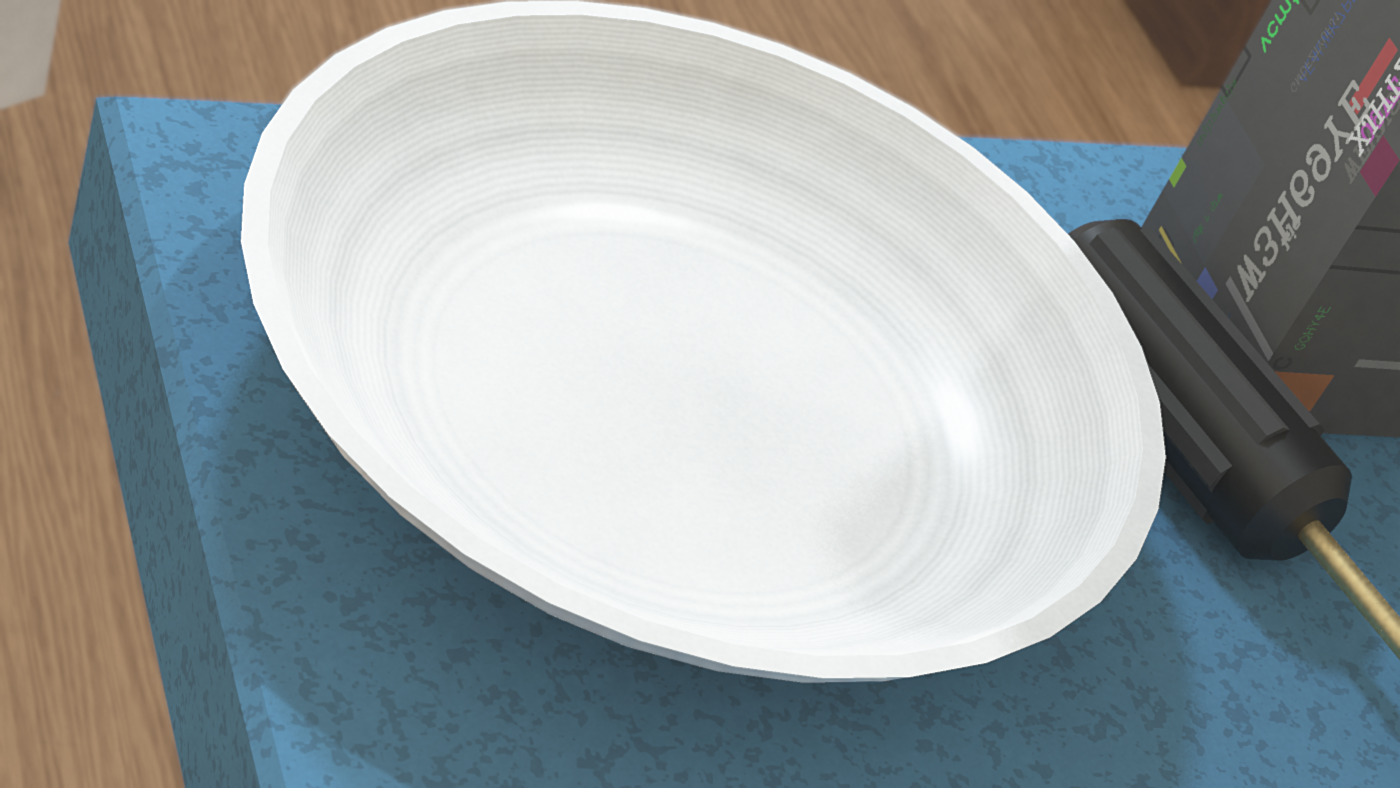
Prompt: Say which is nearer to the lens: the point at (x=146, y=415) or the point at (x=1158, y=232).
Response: point at (x=146, y=415)

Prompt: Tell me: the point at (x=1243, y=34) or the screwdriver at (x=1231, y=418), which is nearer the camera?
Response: screwdriver at (x=1231, y=418)

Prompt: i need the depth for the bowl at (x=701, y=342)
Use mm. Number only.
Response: 315

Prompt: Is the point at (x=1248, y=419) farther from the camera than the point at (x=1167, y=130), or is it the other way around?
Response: point at (x=1167, y=130)

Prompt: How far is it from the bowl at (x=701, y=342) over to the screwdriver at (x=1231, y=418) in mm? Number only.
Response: 70

